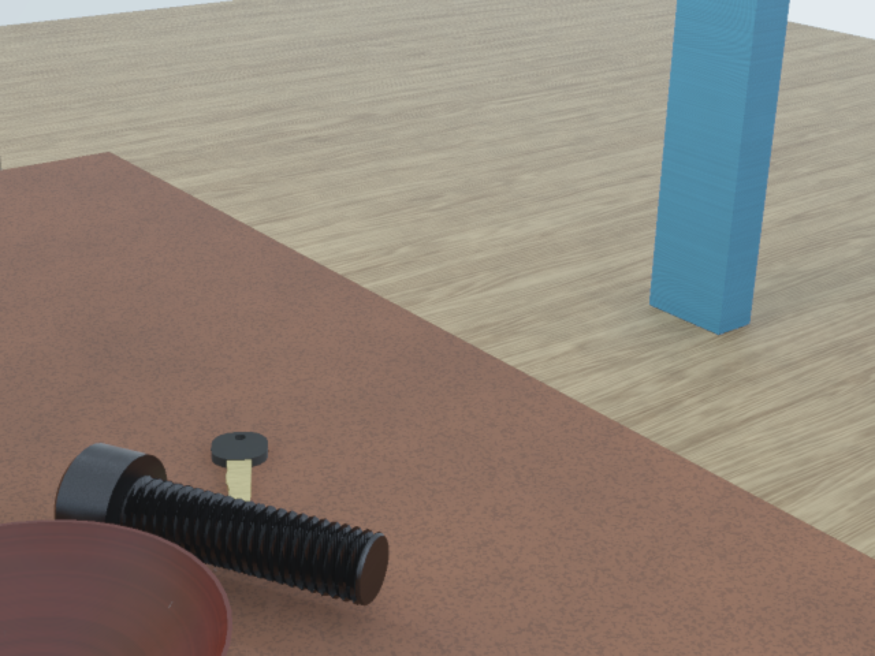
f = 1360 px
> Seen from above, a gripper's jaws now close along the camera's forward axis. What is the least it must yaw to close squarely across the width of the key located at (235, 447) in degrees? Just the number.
84
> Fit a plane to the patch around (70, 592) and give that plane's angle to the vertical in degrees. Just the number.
51
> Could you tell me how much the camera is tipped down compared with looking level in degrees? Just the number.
24
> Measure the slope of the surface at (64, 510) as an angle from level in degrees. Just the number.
73
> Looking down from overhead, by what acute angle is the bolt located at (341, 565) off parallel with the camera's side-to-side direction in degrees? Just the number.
22
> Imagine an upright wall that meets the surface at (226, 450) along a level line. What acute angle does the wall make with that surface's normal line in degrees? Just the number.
0
